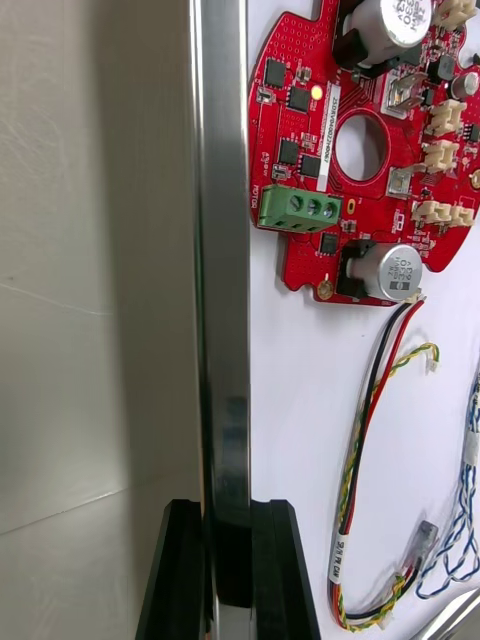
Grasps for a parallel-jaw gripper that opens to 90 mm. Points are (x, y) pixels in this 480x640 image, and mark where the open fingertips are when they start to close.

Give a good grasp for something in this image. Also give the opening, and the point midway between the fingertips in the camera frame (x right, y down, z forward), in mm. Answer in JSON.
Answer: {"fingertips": [[352, 325], [399, 203]], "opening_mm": 39, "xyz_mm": [45, -16, 122]}

